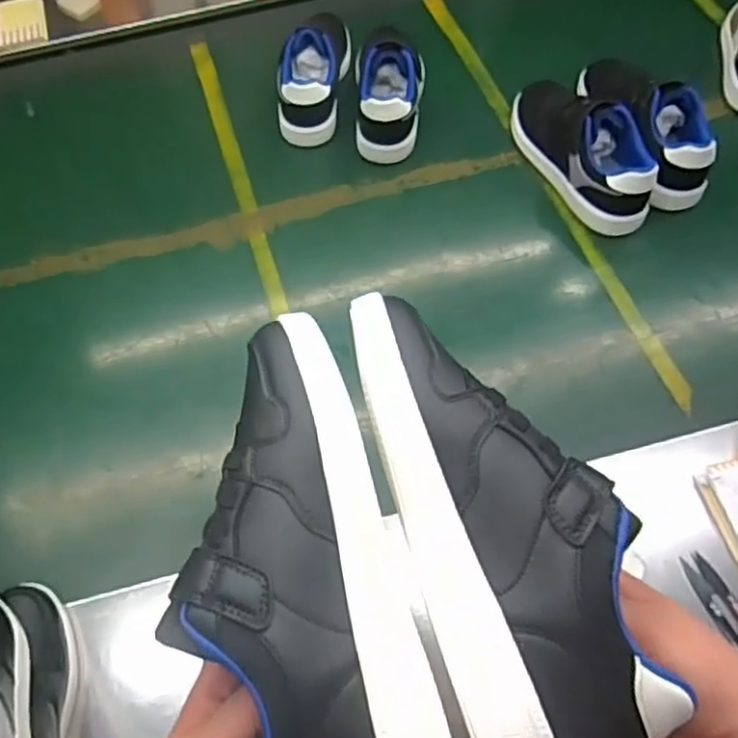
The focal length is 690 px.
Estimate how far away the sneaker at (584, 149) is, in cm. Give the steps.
Edge pixels: (526, 86), (644, 223)
True span parallel to the image plane ≈ 20.5 cm
Apparent span = √((644 − 526)² + (223 − 86)²) = 181 px
Depth = focal length × true span ÷ apparent span = 690 × 20.5 ÷ 181 = 78.1 cm
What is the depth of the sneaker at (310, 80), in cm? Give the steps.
Edge pixels: (327, 12), (293, 145)
True span parallel to the image plane ≈ 17.8 cm
Apparent span = √((327 − 293)² + (145 − 12)²) = 137 px
Depth = focal length × true span ÷ apparent span = 690 × 17.8 ÷ 137 = 89.6 cm
